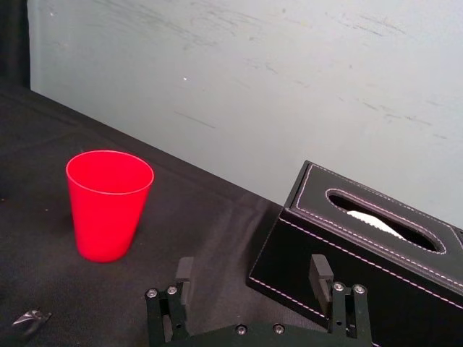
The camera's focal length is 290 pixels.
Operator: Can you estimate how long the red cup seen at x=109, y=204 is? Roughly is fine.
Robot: Roughly 94mm
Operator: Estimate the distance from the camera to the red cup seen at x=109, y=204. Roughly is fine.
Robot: Roughly 203mm
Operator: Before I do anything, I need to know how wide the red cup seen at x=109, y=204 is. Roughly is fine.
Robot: Roughly 57mm
